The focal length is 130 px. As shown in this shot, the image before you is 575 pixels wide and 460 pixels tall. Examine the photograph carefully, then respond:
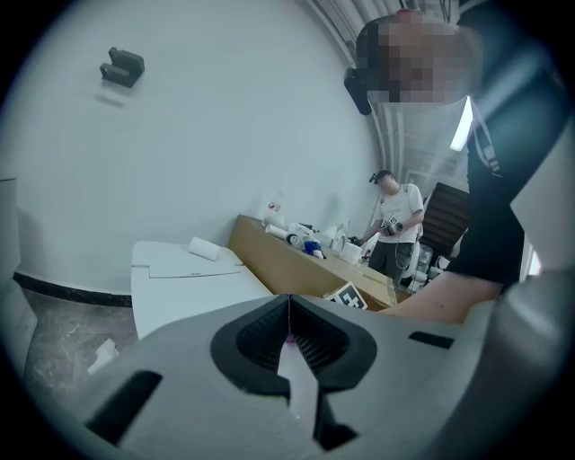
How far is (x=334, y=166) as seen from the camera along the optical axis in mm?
1274

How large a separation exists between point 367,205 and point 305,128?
2.254 m

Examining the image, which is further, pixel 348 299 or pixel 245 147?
pixel 245 147

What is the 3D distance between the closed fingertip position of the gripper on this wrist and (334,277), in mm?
289

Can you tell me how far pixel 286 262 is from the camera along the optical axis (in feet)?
1.545

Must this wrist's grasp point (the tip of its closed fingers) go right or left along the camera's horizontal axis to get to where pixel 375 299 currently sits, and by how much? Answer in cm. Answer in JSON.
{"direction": "right", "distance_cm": 21.0}

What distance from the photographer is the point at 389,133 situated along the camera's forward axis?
4.834ft

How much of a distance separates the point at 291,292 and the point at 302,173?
34.44 inches

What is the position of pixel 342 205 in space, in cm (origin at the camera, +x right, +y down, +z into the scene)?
(71.8, -32.8, 168.7)

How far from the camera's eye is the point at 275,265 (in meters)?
0.499

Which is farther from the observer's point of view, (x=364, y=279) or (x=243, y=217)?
(x=243, y=217)

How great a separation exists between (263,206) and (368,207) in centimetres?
267.5

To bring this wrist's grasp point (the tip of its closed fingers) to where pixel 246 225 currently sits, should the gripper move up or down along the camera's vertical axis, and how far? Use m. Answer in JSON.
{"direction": "up", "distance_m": 0.080}

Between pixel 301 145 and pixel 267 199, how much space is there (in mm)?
481

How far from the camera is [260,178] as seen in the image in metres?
0.786

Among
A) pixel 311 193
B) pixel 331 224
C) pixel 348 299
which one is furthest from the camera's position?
pixel 331 224

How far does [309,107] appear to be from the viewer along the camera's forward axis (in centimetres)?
80.1

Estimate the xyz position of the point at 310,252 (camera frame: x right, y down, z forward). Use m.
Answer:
(0.095, 0.091, 0.559)

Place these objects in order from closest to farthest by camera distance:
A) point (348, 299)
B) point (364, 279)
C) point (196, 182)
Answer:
point (348, 299)
point (364, 279)
point (196, 182)

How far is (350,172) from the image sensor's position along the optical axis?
5.122 feet

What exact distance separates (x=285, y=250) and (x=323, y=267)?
15.6 centimetres

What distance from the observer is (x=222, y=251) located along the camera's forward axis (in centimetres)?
56.6

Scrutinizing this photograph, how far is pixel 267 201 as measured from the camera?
0.878 meters

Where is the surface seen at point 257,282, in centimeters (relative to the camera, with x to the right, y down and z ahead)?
(-11.2, 19.3, 47.7)

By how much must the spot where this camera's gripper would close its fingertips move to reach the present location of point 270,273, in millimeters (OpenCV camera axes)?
(-73, 113, 394)

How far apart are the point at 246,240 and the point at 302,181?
67.0 centimetres

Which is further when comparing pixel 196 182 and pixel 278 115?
pixel 278 115
